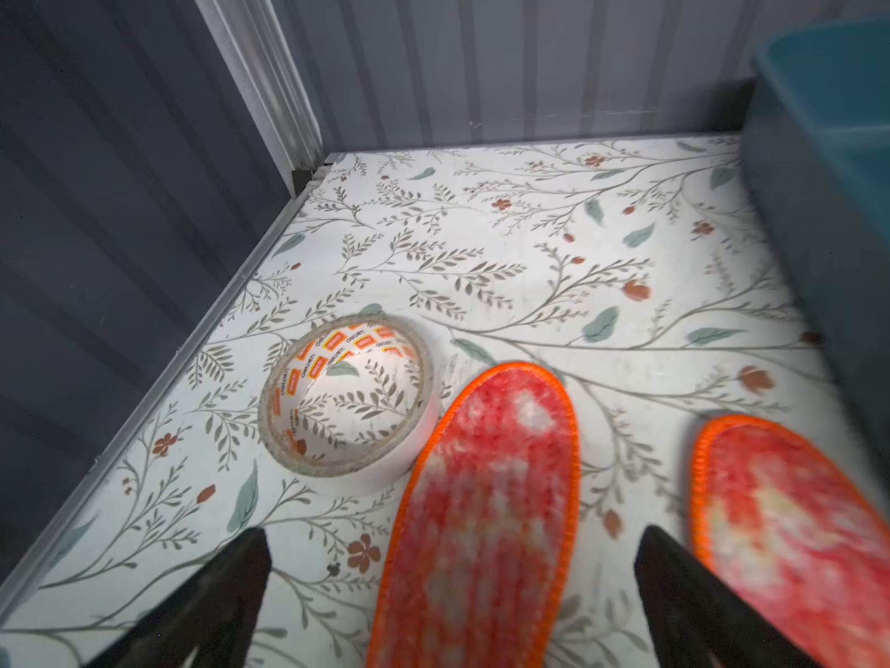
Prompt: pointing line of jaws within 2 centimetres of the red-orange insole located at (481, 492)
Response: No

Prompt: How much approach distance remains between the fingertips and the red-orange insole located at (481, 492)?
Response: ~56 millimetres

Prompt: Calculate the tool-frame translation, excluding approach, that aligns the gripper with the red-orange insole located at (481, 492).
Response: Right 14 millimetres / down 46 millimetres

